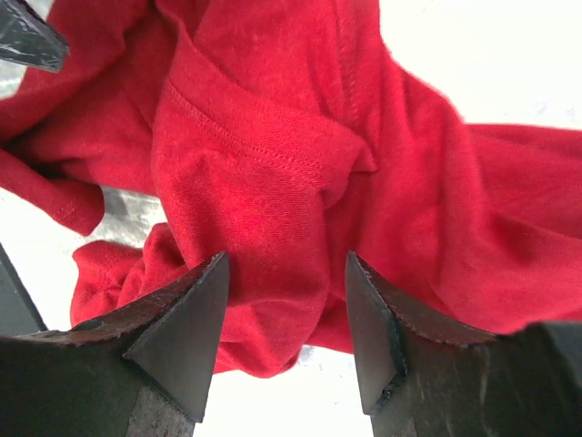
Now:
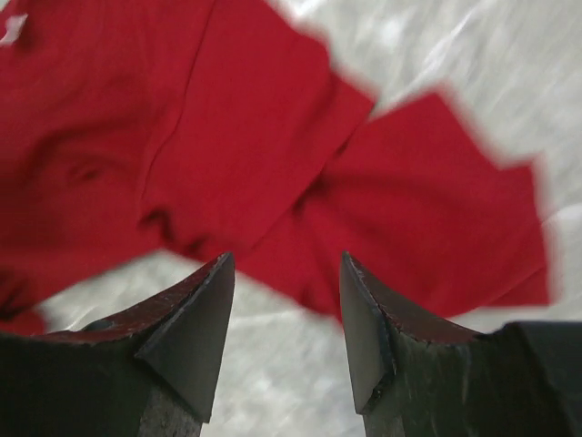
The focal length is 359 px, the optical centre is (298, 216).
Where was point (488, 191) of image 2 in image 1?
out of view
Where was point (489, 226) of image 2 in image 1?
out of view
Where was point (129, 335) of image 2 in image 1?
on the gripper
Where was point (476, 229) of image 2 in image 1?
out of view
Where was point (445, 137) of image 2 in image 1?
out of view
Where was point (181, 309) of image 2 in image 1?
on the gripper
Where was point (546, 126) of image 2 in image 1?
out of view
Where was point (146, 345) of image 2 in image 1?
on the gripper
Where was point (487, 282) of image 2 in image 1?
out of view
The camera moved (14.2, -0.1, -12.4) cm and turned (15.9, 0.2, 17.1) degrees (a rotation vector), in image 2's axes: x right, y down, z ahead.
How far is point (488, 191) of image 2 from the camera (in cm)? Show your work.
In image 1: out of view, so can't triangulate
Estimated depth ≈ 29.3 cm
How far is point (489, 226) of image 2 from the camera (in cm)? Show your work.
In image 1: out of view, so can't triangulate
Estimated depth ≈ 29.5 cm
